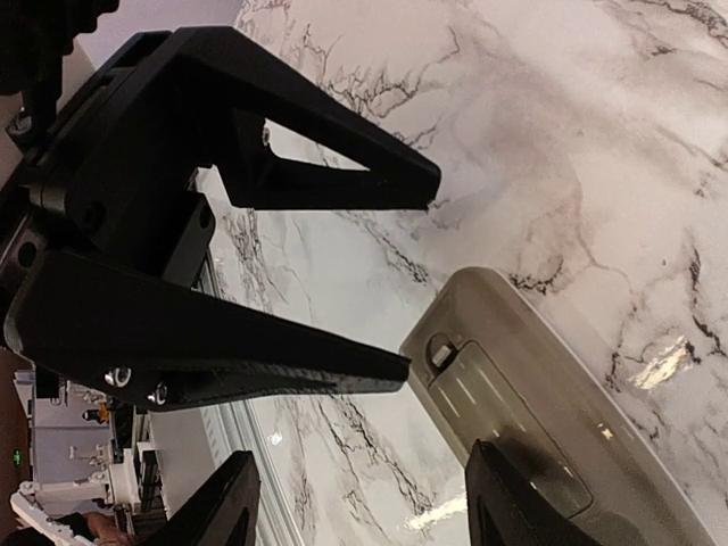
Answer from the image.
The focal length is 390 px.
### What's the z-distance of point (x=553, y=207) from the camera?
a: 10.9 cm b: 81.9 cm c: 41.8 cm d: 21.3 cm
a: 10.9 cm

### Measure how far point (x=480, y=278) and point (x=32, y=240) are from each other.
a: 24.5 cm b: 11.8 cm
b: 11.8 cm

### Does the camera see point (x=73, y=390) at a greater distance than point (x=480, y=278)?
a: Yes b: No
a: Yes

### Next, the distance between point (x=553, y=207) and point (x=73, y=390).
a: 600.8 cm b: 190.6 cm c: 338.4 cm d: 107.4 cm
c: 338.4 cm

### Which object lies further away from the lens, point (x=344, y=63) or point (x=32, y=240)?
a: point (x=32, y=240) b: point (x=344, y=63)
b: point (x=344, y=63)

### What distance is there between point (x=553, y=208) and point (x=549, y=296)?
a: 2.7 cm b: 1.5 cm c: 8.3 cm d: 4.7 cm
a: 2.7 cm

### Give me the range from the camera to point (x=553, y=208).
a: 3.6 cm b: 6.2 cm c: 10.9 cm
c: 10.9 cm

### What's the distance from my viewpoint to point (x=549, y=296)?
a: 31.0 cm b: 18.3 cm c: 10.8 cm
c: 10.8 cm

